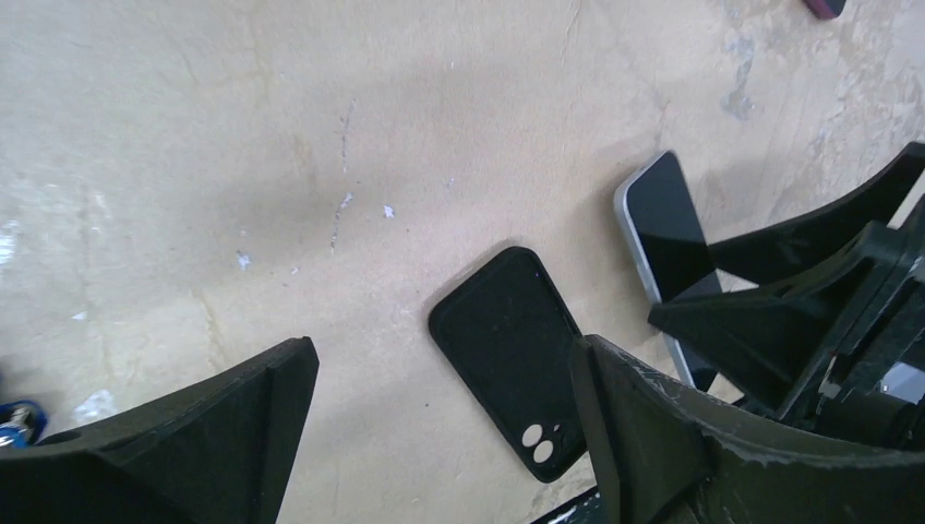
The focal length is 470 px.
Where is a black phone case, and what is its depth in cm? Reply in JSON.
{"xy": [502, 326], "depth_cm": 27.5}
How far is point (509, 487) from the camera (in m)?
0.304
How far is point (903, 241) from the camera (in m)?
0.169
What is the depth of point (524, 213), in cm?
27.2
